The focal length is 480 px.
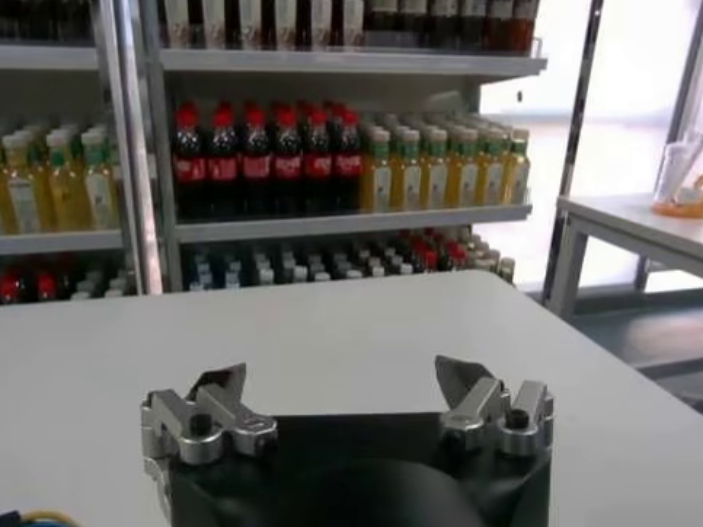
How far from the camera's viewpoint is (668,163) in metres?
0.976

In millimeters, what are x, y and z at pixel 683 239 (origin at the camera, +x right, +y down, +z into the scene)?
(558, -40, 820)

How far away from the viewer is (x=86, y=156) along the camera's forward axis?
3.159 ft

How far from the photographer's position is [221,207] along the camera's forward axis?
106.8 cm

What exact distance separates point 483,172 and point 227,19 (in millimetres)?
688

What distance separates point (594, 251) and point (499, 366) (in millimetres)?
2095

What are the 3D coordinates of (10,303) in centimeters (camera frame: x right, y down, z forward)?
(-72.9, 8.6, 98.1)

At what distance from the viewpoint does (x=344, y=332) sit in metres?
0.478

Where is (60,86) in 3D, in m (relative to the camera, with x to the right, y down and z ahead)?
(-0.740, -0.449, 1.171)

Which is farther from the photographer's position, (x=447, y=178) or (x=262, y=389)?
(x=447, y=178)

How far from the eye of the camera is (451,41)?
3.677 ft

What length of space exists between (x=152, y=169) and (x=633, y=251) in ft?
3.070

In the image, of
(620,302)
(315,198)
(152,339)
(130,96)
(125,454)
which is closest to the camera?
(125,454)

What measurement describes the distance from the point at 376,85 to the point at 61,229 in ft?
3.034

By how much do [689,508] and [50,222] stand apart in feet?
3.648

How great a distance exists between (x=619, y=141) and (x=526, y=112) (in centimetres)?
57.5

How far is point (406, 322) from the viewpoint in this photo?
0.504 m

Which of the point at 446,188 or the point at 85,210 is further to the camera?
the point at 446,188

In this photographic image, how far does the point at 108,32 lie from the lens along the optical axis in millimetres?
784

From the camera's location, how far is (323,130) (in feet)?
3.518

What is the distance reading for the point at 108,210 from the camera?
3.244 feet

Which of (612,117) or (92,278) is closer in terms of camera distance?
(92,278)

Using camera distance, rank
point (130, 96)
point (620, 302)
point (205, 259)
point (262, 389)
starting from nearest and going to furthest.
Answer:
point (262, 389)
point (130, 96)
point (205, 259)
point (620, 302)
